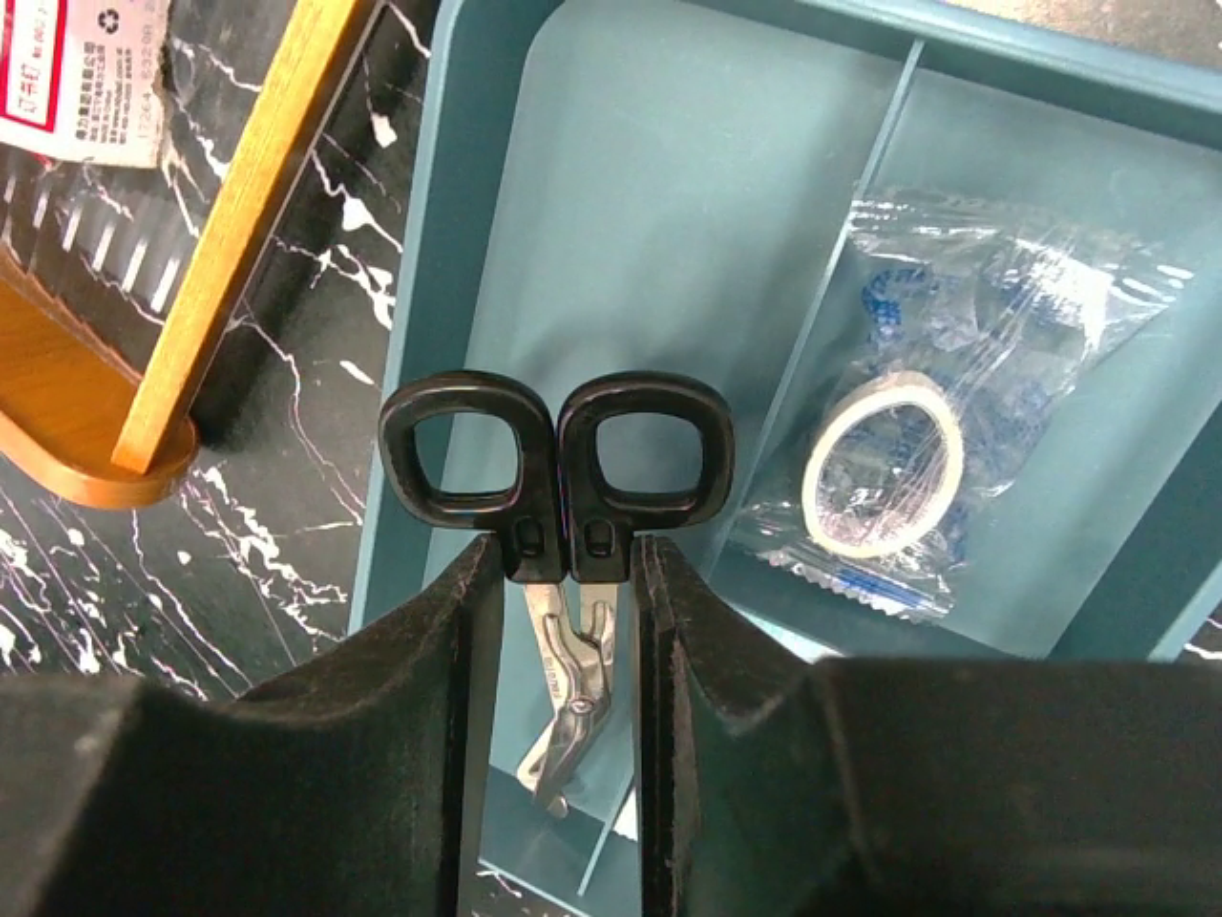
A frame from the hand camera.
Question: I need the width of the bagged tape roll. (Unit: inches)
Answer: 1.1 in

Question: The bagged tape roll: how long in inches?
Answer: 1.5 in

Question: In this picture, how far from the camera is the blue tray in inches?
Answer: 6.0 in

Question: Give an estimate of the distance between the bagged tape roll at <905, 524> and the blue tray at <642, 170>. (Unit: inches)
Answer: 3.5 in

